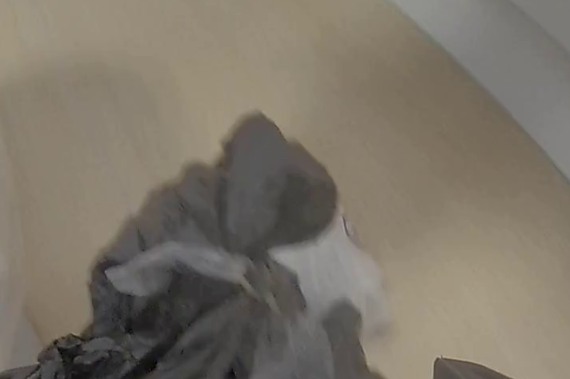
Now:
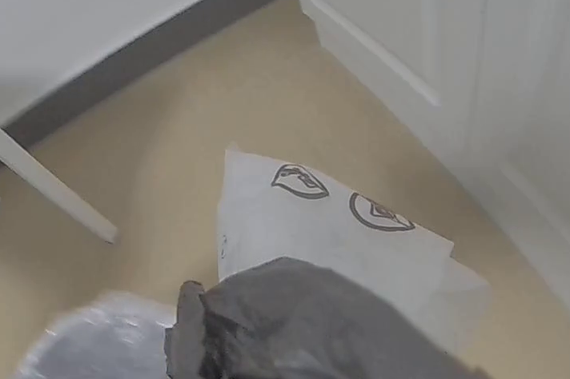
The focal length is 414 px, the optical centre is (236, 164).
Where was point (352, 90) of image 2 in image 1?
out of view
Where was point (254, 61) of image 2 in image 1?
out of view
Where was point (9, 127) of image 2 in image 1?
out of view
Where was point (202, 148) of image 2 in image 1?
out of view
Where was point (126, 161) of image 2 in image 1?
out of view
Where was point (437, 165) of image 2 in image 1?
out of view
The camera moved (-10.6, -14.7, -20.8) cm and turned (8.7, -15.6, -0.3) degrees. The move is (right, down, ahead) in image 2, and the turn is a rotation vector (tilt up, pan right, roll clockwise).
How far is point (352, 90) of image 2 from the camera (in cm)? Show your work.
Same point in image 1: out of view, so can't triangulate
Depth ≈ 68.9 cm
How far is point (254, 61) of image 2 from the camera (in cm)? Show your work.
Same point in image 1: out of view, so can't triangulate
Depth ≈ 81.3 cm
